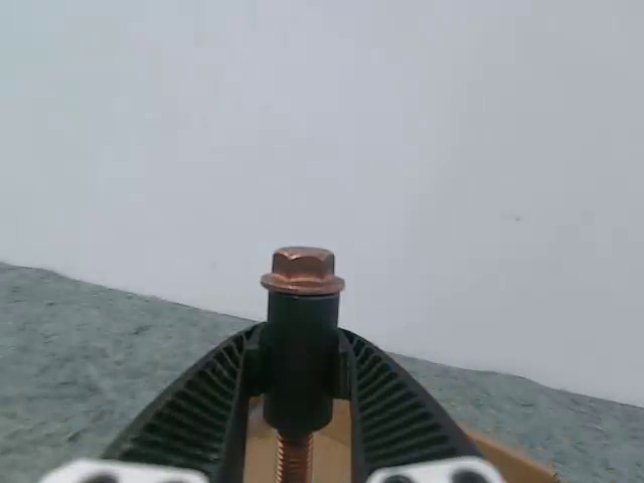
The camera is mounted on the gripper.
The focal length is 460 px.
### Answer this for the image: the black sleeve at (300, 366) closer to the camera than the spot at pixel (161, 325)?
yes

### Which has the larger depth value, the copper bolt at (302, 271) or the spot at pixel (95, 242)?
Looks like the spot at pixel (95, 242).

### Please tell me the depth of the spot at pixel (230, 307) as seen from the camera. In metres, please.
About 0.488 metres from the camera.

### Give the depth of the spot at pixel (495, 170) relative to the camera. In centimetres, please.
Roughly 38.5 centimetres.

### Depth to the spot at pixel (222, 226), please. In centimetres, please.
Roughly 46.4 centimetres from the viewpoint.

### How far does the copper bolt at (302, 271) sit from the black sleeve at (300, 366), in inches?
My estimate is 0.9 inches.

